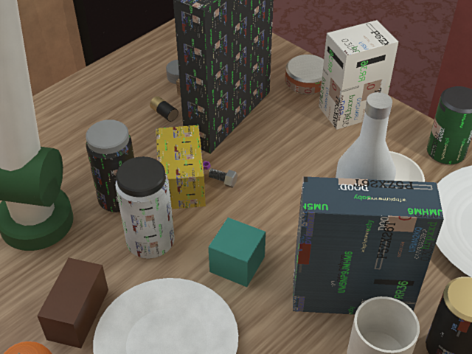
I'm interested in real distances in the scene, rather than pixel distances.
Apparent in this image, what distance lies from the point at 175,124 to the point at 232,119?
0.108m

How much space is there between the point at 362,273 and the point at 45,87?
1558 mm

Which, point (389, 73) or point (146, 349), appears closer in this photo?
point (146, 349)

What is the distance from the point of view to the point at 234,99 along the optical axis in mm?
1180

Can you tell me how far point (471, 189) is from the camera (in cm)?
111.3

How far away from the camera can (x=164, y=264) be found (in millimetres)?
1024

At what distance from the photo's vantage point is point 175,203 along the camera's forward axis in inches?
42.86

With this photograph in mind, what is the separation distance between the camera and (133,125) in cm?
123.8

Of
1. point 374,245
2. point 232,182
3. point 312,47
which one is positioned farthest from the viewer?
point 312,47

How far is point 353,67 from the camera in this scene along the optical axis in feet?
3.725

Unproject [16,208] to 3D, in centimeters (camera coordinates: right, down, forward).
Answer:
(-32.0, 4.6, 100.5)

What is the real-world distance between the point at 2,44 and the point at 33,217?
0.282 metres

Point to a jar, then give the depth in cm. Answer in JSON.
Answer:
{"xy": [108, 158], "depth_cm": 100.2}

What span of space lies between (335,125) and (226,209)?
0.888 feet

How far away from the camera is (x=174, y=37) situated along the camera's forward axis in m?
1.423

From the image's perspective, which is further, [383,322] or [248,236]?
[248,236]

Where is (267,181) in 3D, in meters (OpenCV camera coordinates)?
(0.052, 0.008, 1.140)

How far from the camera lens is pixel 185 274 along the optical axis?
101.1cm
